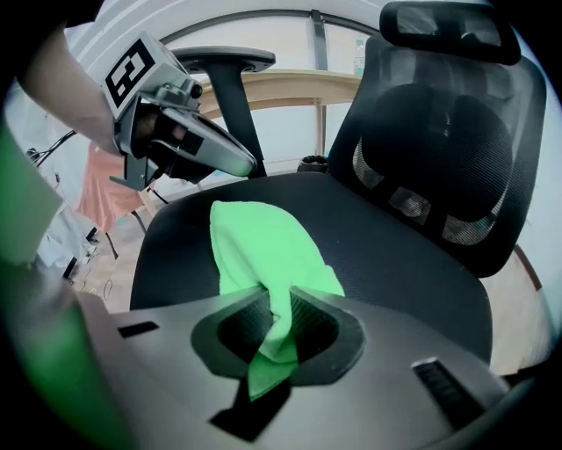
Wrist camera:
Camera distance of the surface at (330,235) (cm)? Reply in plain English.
17.1 centimeters, roughly.
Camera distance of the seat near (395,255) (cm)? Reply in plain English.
14.1 centimeters, roughly.
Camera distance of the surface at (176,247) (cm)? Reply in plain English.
14.0 centimeters, roughly.
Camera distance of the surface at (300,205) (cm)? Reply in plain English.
21.3 centimeters, roughly.
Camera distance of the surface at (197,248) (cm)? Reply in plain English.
14.2 centimeters, roughly.
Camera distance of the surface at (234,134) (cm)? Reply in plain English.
22.9 centimeters, roughly.
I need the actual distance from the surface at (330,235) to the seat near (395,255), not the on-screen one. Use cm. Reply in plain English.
9.5 centimeters or so.
